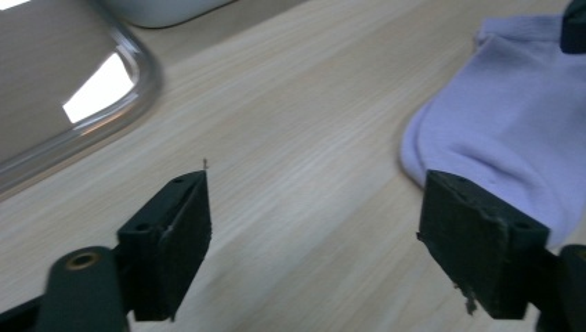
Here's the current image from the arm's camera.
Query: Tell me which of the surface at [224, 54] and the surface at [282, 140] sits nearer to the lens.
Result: surface at [282, 140]
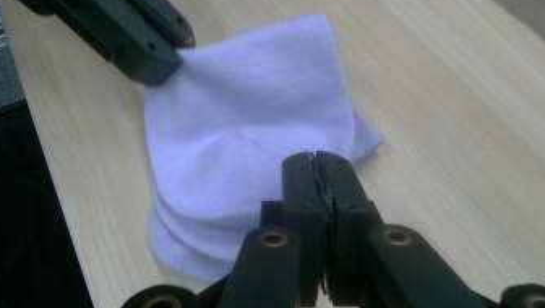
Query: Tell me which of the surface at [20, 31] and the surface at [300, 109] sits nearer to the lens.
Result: surface at [300, 109]
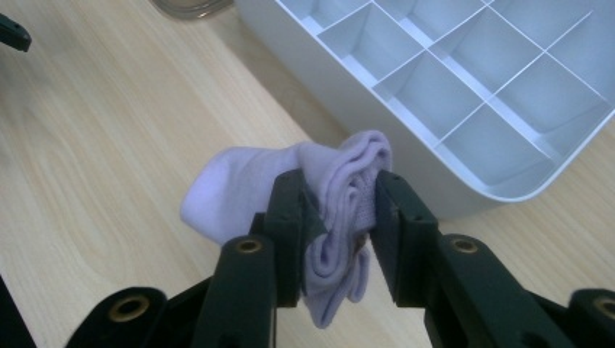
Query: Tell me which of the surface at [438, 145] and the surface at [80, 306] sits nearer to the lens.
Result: surface at [80, 306]
